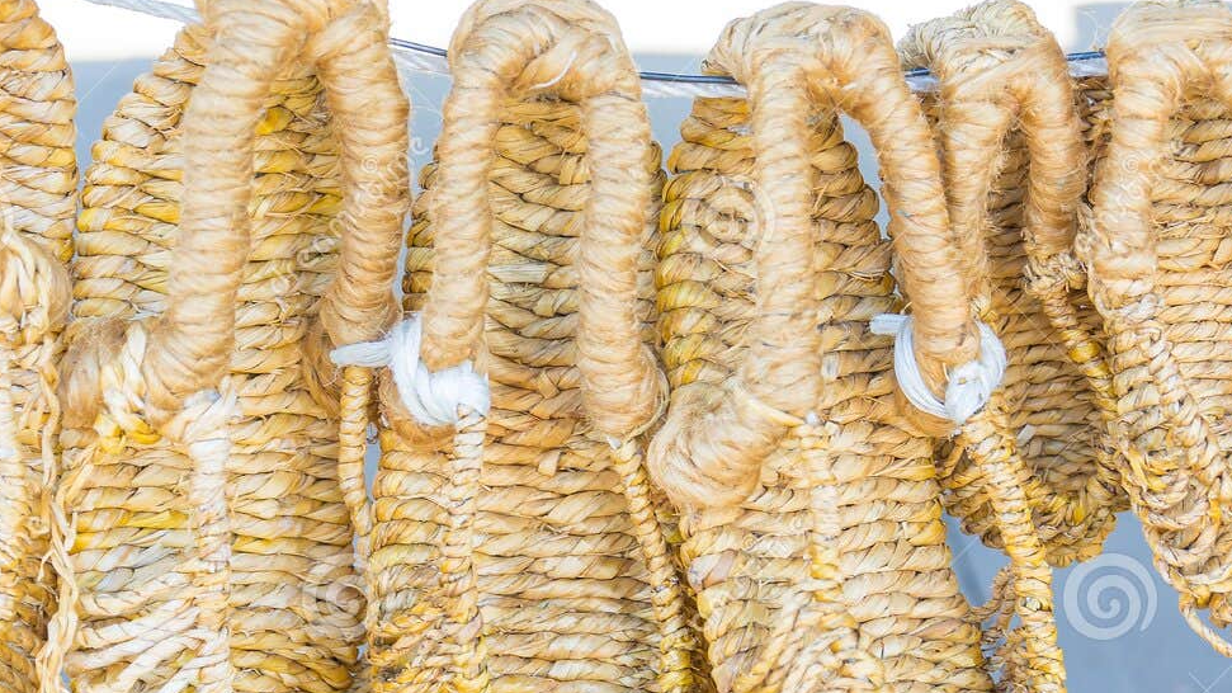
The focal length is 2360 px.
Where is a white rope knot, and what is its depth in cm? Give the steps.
Pixel: (418, 380)
Edges: (339, 345), (487, 410)
Size in pixels = √((487 - 339)² + (410 - 345)²) = 162 px
Real size ≈ 3.8 cm
Distance from the camera = focal length × real size / size in pixels = 2360 × 3.8 / 162 = 55.4 cm
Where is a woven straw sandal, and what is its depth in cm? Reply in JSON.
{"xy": [854, 524], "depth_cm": 59.9}
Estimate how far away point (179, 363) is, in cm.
53.8
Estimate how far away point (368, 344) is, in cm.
56.9
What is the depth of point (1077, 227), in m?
0.594
